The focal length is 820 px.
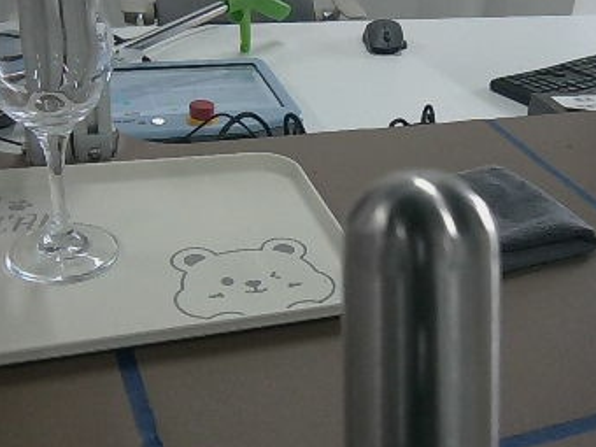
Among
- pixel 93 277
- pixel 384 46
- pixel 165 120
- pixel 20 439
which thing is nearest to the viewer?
pixel 20 439

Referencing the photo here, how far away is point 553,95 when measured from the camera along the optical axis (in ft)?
3.307

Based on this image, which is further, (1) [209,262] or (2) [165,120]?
(2) [165,120]

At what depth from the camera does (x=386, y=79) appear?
1.217 meters

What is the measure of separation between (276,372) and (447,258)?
375mm

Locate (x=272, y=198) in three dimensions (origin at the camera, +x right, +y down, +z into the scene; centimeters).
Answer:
(-1.9, -1.9, 63.6)

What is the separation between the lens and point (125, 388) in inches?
17.47

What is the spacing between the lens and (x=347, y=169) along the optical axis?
0.697m

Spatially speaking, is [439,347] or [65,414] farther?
[65,414]

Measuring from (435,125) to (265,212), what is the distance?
10.04 inches

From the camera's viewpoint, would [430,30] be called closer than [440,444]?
No

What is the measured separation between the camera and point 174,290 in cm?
52.1

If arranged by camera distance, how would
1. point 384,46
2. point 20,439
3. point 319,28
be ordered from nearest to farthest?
point 20,439, point 384,46, point 319,28

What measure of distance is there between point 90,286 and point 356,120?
0.613 m

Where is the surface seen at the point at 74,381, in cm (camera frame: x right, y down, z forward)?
(-11.8, 8.4, 44.6)

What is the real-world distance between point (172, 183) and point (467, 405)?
571 millimetres

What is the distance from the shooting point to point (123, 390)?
0.442 m

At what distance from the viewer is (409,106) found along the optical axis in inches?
44.39

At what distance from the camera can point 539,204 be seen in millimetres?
618

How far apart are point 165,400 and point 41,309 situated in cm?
11.2

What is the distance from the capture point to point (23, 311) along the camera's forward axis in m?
0.496

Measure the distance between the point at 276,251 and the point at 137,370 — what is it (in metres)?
0.148

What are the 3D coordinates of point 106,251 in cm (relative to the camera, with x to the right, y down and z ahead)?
(-12.7, 1.8, 55.4)
